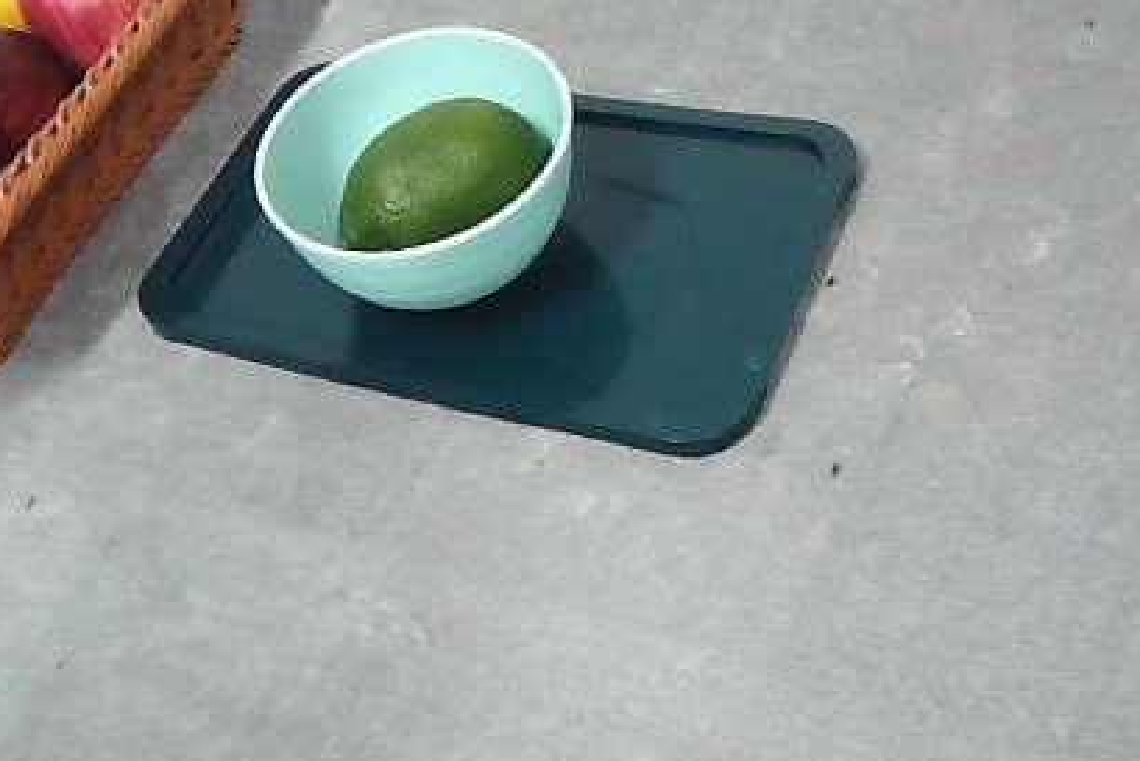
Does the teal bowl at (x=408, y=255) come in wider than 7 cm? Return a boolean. true
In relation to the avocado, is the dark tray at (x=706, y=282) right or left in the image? right
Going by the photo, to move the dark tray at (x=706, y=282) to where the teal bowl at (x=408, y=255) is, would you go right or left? left
